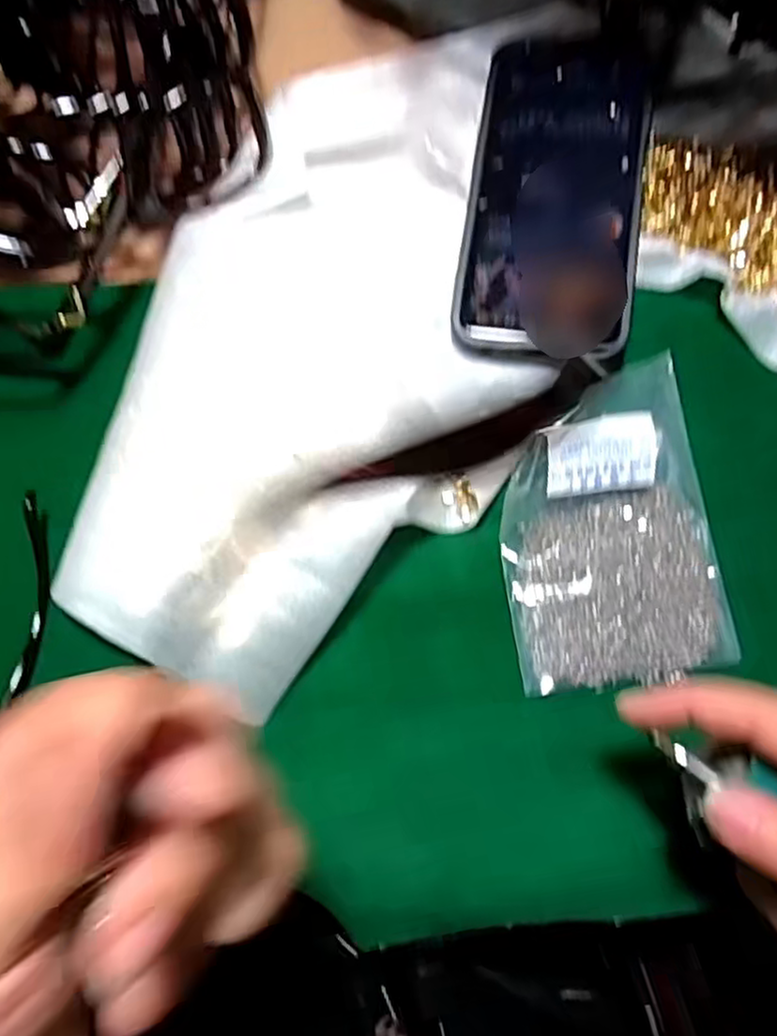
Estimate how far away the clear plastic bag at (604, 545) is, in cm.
29.9
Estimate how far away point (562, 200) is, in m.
0.332
